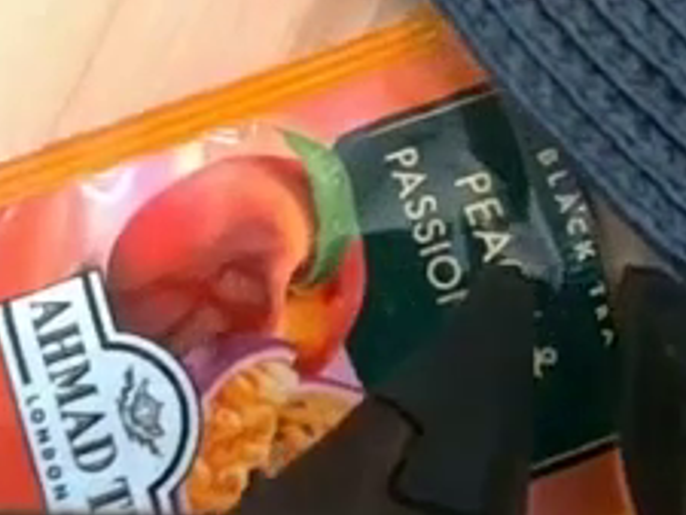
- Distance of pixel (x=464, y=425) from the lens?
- around 71 millimetres
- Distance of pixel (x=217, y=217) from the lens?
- around 103 millimetres
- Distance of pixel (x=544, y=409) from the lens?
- around 93 millimetres
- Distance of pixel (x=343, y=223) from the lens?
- around 99 millimetres
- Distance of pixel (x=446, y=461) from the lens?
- around 67 millimetres
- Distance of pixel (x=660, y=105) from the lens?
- around 90 millimetres
